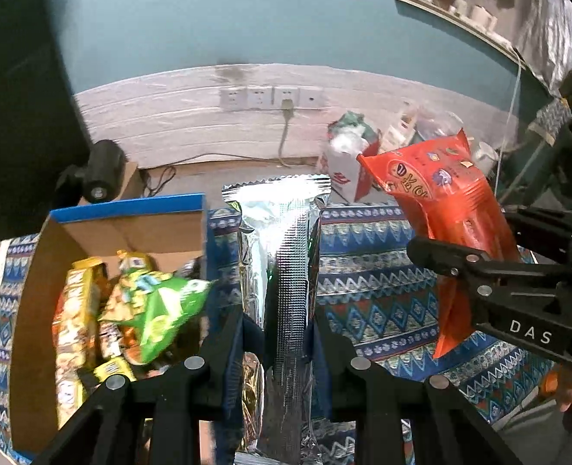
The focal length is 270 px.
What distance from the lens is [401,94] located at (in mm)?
819

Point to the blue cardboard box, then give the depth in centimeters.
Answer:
[125, 208], 26.7 centimeters

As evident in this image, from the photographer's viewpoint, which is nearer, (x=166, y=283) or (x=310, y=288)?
(x=310, y=288)

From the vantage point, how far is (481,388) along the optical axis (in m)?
0.266

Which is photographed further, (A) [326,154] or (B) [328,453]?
(A) [326,154]

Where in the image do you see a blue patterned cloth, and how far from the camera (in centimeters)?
(376, 294), 35.5 centimeters

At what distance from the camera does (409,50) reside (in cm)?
67.7

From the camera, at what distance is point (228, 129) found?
86.9 centimetres

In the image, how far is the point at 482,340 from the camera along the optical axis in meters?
0.319

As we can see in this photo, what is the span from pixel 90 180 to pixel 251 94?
57.8 cm

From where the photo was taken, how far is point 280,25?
597mm

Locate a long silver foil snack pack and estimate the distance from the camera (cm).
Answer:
[281,281], 10.7 cm

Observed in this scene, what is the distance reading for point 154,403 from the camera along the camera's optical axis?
0.196 ft

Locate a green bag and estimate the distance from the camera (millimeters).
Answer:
[160, 312], 175 millimeters

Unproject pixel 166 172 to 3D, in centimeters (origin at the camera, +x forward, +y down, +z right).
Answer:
(94.7, -24.0, -46.4)

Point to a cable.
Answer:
(285, 130)

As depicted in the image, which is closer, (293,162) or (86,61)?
(86,61)

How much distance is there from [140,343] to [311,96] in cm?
86.6

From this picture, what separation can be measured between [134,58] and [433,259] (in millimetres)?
879

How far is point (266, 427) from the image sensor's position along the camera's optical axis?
0.097 meters

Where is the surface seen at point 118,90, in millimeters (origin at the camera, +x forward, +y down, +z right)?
(636, -465, -531)

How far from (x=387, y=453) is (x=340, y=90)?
0.943 metres
